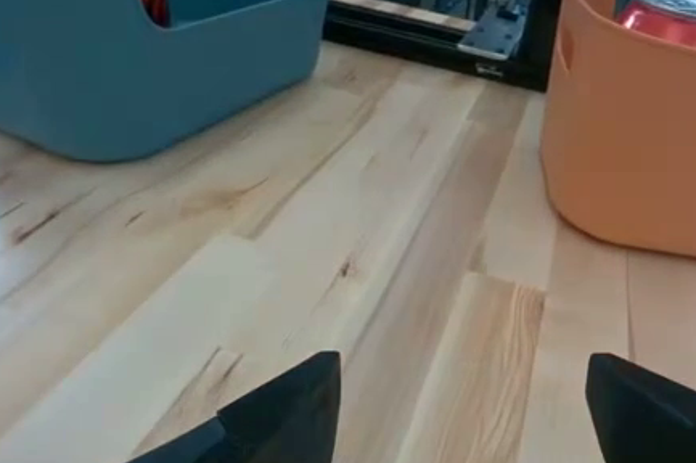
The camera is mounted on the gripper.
1. Is the blue bin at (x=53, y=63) to your left, gripper-wise?
[A] Yes [B] No
[A] Yes
2. In the gripper frame, what is the left/right and up/down move toward the red can at (x=679, y=16)?
[A] 12.0 centimetres right and 9.4 centimetres up [B] 12.0 centimetres left and 9.4 centimetres down [C] 12.0 centimetres right and 9.4 centimetres down [D] 12.0 centimetres left and 9.4 centimetres up
[A] 12.0 centimetres right and 9.4 centimetres up
3. Distance from the jaw tips to the red can at (x=679, y=16) along the approach axis?
[A] 10.8 centimetres [B] 19.0 centimetres
[B] 19.0 centimetres
4. The blue bin — depth?
[A] 26.1 centimetres [B] 48.3 centimetres
[A] 26.1 centimetres
